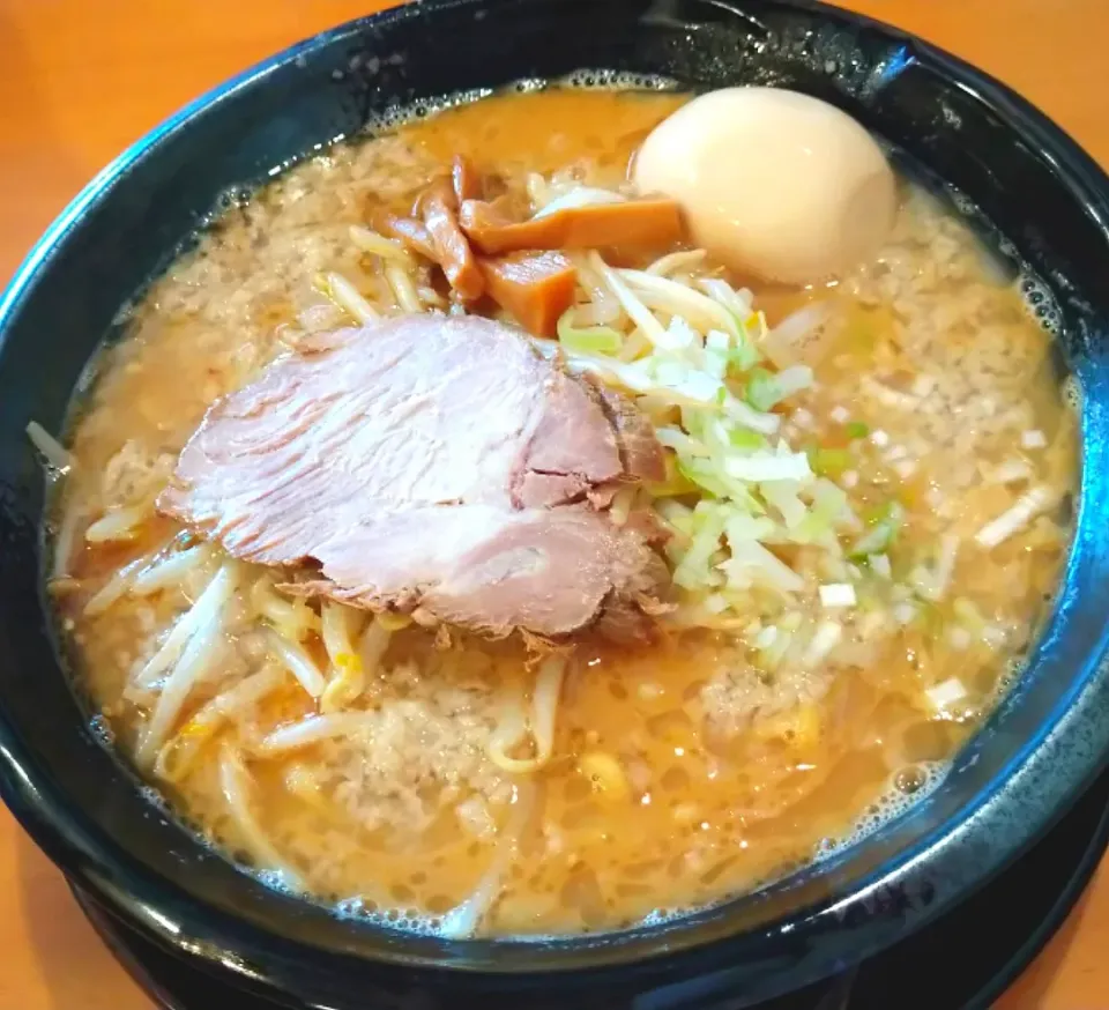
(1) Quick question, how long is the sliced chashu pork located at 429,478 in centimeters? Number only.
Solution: 8.1
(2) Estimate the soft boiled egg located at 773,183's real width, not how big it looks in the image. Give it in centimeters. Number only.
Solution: 3.7
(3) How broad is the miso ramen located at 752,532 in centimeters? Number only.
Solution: 17.9
